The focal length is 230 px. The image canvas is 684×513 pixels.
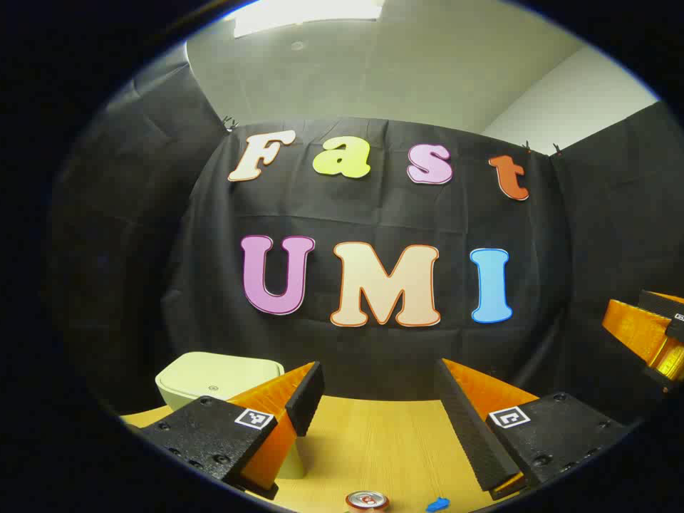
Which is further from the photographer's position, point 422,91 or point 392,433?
point 422,91

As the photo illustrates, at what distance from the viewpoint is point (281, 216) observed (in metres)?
0.768

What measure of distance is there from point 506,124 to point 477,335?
2056 mm

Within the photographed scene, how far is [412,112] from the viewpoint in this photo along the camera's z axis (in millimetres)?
1731

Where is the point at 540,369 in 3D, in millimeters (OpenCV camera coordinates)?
(624, 429, 438)

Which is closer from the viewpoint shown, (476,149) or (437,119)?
(476,149)

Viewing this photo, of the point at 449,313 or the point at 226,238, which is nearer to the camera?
the point at 449,313

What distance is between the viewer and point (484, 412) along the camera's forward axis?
0.064 metres

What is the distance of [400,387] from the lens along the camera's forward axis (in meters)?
0.628

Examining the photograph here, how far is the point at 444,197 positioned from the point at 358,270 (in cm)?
42.3

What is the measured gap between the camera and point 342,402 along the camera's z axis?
61.4 cm

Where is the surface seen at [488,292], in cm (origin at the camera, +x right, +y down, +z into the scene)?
(46.2, 13.2, 61.0)

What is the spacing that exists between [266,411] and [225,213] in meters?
0.880

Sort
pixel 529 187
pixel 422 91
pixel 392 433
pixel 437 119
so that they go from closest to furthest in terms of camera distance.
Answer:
1. pixel 392 433
2. pixel 529 187
3. pixel 422 91
4. pixel 437 119

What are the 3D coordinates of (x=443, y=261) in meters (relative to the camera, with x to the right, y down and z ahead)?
(0.318, 0.018, 0.666)

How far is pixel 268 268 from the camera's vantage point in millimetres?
743

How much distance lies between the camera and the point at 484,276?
620 mm

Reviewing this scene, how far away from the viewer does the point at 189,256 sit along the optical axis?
2.571 feet

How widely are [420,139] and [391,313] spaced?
79.3 centimetres

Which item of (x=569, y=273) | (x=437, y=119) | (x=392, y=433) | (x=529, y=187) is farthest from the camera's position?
(x=437, y=119)

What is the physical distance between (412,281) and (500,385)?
0.595 meters

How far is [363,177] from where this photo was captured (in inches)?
30.88

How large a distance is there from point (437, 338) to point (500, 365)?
261 mm
